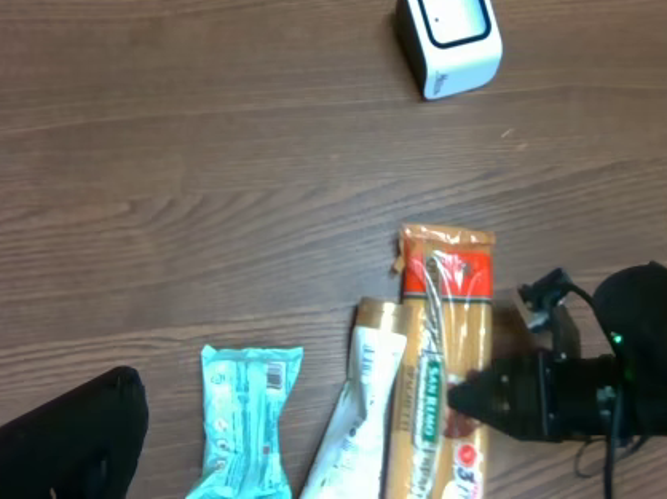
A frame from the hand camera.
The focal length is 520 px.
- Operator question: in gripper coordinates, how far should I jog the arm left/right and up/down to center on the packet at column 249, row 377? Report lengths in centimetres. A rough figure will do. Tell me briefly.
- Shift 14 centimeters to the left and 25 centimeters down.
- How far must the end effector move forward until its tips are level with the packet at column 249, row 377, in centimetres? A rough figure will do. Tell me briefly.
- About 26 centimeters along the axis.
